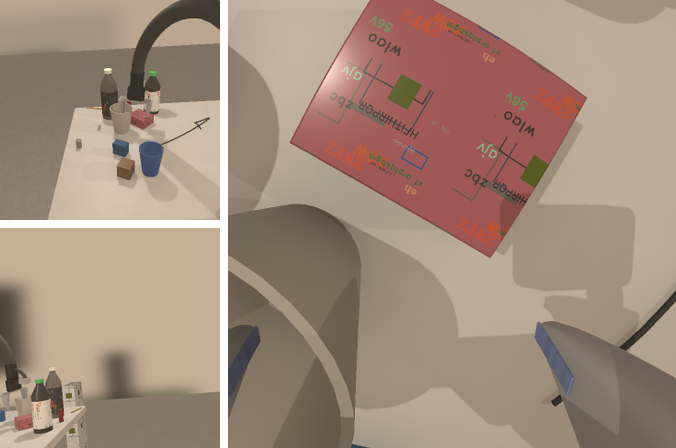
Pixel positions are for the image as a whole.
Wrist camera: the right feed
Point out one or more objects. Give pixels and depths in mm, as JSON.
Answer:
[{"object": "box", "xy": [439, 118], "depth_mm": 118}]

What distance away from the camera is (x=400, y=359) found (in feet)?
0.593

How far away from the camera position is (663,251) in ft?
0.590

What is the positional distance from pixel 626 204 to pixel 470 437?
0.155 meters

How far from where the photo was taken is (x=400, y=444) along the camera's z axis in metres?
0.196

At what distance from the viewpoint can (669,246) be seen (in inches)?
7.07

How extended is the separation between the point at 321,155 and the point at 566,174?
0.350ft

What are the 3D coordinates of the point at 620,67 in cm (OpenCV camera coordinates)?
(8.2, -7.2, 15.6)

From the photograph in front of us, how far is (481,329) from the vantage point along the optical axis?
0.180 meters

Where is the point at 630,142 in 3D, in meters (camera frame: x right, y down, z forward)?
(0.087, -0.038, 0.165)

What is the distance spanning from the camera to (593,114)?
160 mm

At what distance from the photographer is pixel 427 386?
0.186 m

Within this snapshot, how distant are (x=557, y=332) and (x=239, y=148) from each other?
0.150 m

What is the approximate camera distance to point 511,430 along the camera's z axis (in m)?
0.199

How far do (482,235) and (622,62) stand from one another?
0.111 metres
